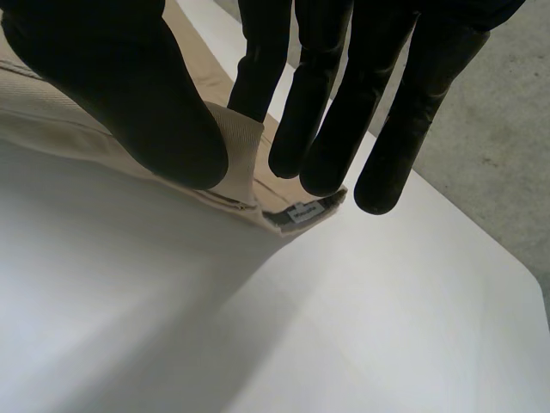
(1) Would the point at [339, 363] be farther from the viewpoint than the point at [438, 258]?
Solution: no
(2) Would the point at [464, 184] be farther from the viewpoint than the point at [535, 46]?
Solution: yes
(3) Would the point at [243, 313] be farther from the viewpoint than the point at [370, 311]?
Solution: no
